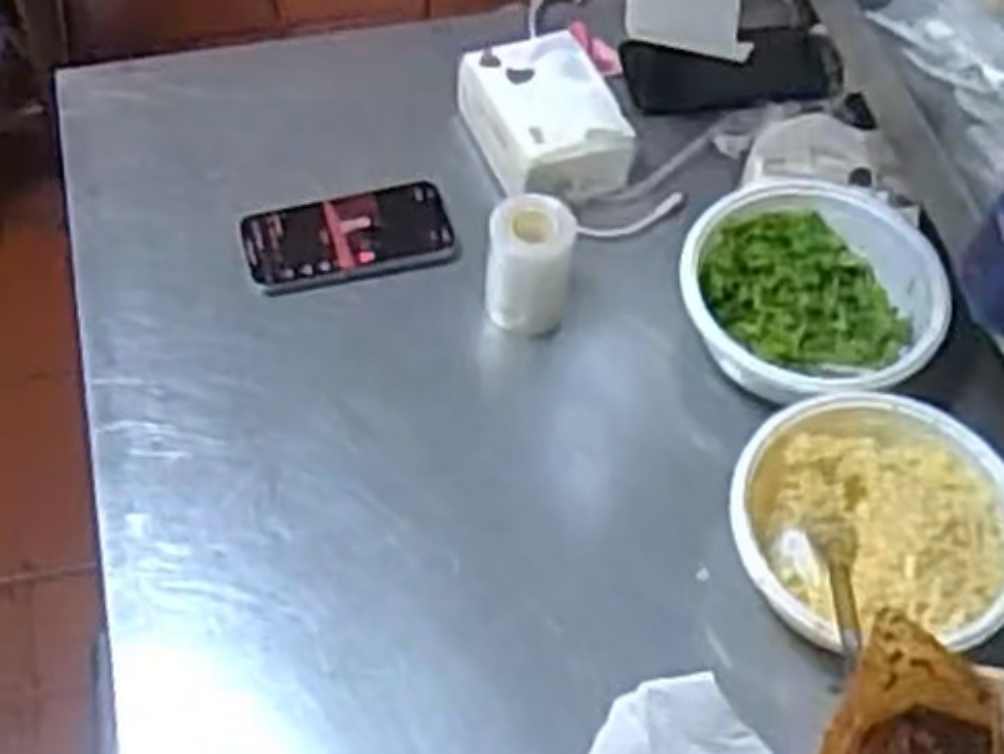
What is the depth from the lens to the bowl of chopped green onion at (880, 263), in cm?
96.3
